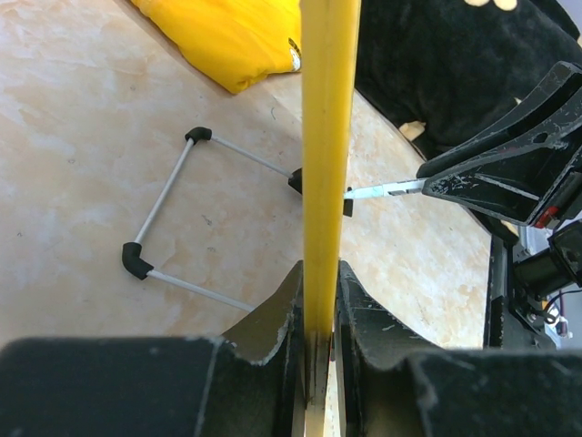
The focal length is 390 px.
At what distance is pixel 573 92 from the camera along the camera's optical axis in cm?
23.7

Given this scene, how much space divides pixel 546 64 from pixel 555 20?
102mm

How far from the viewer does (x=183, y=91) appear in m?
0.381

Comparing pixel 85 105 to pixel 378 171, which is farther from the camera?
pixel 378 171

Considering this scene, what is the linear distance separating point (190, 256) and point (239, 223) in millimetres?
57

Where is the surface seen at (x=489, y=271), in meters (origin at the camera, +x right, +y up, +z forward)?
(0.293, -0.078, 0.555)

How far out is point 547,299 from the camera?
1.913 ft

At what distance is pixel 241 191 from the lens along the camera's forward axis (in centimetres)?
35.3

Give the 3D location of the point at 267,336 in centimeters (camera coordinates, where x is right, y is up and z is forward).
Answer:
(-0.5, -2.4, 8.2)

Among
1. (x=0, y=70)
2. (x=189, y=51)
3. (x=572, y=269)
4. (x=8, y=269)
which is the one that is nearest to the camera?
(x=8, y=269)

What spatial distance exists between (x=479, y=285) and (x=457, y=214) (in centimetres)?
12.8

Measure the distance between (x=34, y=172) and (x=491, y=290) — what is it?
0.529m

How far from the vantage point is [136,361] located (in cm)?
3.4

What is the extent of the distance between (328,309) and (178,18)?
403 millimetres

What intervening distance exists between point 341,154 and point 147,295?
0.221 m

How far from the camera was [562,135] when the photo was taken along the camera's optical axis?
0.735 feet

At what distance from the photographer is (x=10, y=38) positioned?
30.1 cm

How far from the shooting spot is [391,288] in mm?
397

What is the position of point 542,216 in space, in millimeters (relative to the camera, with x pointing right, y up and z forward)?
(175, 2, 259)

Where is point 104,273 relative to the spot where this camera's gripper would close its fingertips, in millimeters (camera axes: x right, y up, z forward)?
(-125, -14, 98)

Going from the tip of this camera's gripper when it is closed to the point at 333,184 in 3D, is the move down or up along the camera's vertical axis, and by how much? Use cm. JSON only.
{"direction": "up", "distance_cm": 2.5}

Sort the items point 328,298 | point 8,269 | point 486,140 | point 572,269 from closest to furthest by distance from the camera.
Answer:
point 328,298 → point 8,269 → point 486,140 → point 572,269

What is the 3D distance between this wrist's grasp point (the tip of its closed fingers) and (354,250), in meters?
0.254

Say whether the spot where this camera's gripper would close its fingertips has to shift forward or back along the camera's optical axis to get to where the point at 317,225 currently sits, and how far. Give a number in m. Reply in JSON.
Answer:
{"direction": "back", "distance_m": 0.076}

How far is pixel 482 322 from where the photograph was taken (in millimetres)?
463

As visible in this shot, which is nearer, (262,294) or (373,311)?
(373,311)
